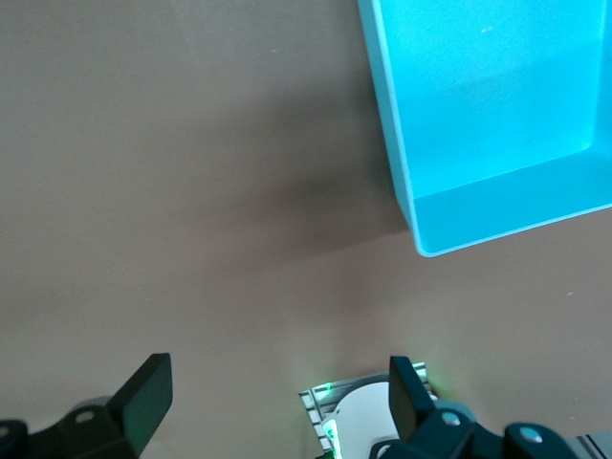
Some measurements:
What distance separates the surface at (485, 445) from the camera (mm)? 100 millimetres
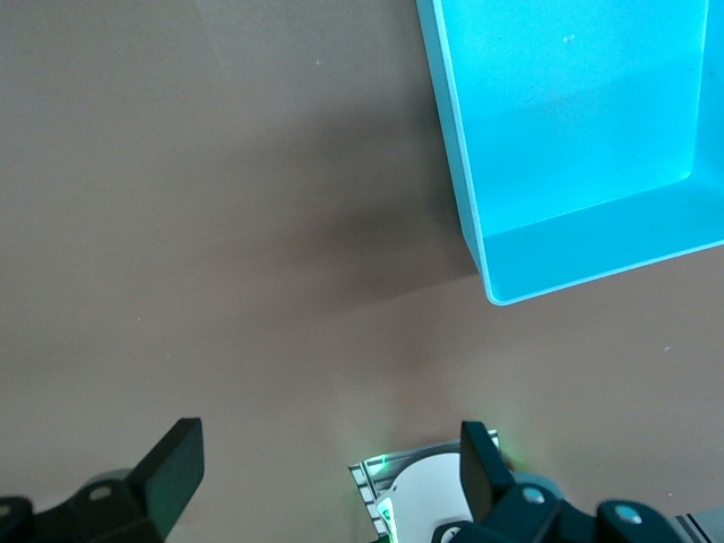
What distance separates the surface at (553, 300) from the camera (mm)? 466 millimetres
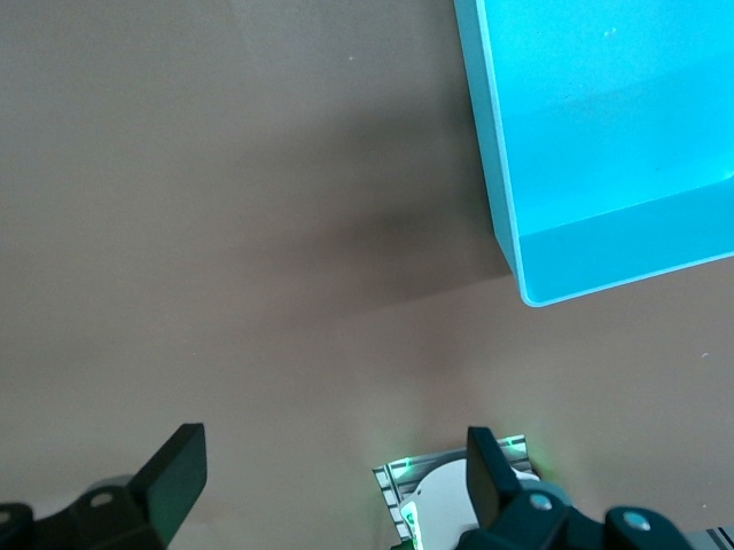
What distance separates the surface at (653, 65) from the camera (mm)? 351 millimetres
